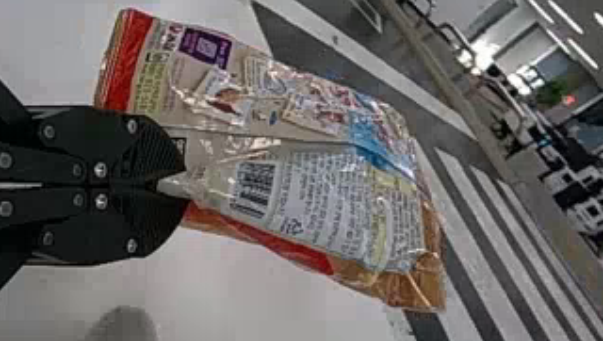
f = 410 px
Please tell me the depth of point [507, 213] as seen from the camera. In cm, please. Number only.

474

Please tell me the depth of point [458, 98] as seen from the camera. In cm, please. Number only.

671

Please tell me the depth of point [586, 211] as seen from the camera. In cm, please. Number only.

744

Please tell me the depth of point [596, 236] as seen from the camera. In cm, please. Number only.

796

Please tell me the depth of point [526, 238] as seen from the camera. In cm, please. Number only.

466

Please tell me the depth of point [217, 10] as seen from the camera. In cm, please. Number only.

72

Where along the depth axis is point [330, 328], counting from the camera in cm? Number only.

46

